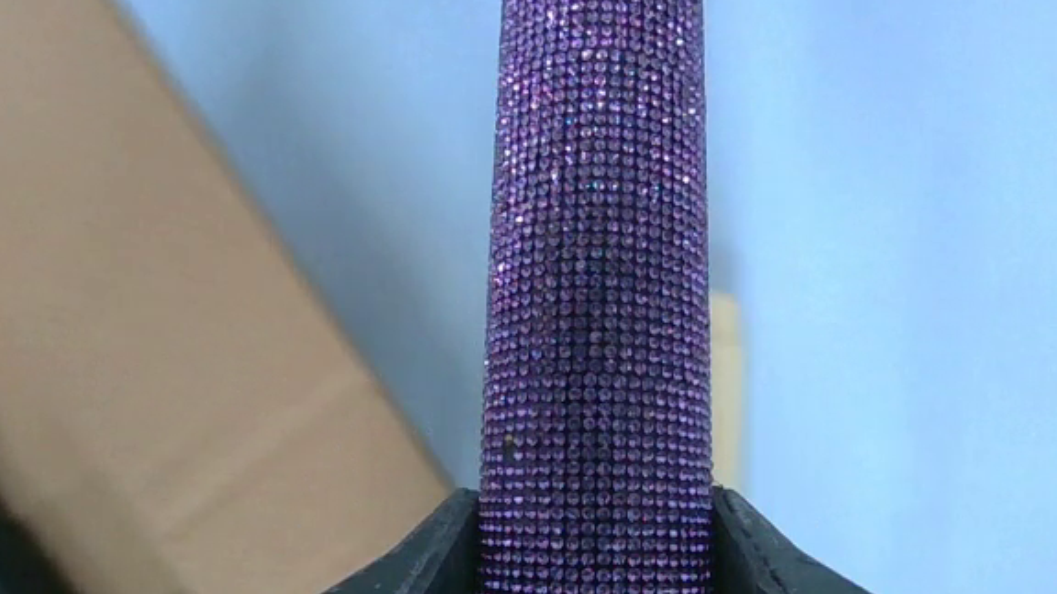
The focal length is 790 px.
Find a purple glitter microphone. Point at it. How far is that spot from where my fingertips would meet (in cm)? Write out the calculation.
Where the fingertips would meet: at (598, 504), depth ≈ 14.9 cm
Purple glitter microphone: at (597, 457), depth ≈ 11.4 cm
Forward = object depth − fingertip depth = 11.4 − 14.9 = -3.5 cm
Right of the fingertips ≈ 0.0 cm
Down from the fingertips ≈ -1.1 cm
Distance = √(forward² + right² + down²) = √((-3.5)² + 0.0² + (-1.1)²) = 3.7 cm
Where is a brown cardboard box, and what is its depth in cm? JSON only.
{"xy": [57, 186], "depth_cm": 23.6}
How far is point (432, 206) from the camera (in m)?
0.408
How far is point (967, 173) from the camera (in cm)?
34.3
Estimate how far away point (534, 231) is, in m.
0.123
